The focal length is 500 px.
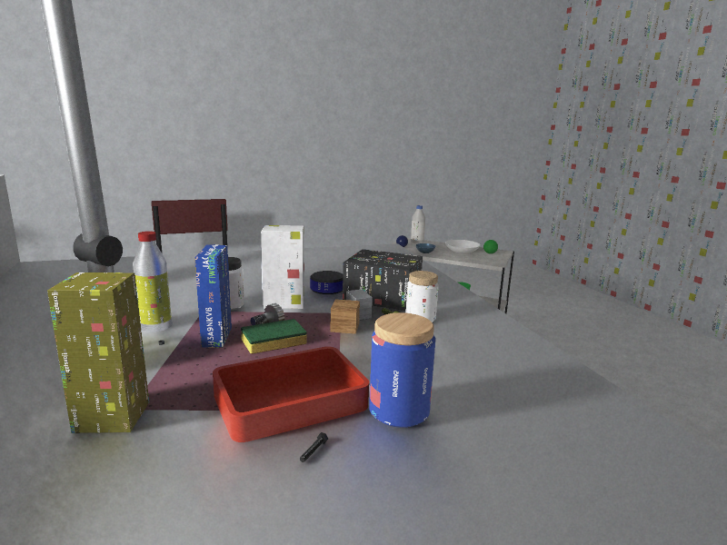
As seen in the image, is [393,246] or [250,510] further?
[393,246]

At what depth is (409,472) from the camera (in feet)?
1.921

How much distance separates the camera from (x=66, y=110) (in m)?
0.982

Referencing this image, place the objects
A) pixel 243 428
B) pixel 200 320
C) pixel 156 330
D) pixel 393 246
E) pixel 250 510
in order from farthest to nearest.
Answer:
pixel 393 246 → pixel 156 330 → pixel 200 320 → pixel 243 428 → pixel 250 510

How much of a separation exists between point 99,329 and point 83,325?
0.019m

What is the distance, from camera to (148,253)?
904mm

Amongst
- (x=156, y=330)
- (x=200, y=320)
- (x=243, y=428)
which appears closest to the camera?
(x=243, y=428)

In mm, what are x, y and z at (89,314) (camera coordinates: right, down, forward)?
(-327, 50, 591)

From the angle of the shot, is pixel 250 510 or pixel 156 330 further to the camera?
pixel 156 330

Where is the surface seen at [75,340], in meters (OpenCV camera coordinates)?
(-0.348, 0.082, 0.599)

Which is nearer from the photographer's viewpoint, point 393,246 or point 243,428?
point 243,428

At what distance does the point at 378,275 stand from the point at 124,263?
73.9 cm

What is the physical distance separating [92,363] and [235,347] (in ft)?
0.974

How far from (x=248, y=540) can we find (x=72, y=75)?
0.927 m

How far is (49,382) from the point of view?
753mm

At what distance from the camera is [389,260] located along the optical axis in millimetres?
1126

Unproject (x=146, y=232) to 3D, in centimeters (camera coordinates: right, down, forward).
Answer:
(-39.9, -7.3, 91.1)

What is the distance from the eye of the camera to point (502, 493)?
1.828 ft

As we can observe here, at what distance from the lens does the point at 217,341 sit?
0.880m

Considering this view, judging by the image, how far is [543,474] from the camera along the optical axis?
590mm

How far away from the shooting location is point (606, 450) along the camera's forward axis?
636mm

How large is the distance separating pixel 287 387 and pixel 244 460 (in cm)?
16.9

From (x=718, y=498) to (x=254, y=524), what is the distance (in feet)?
1.691
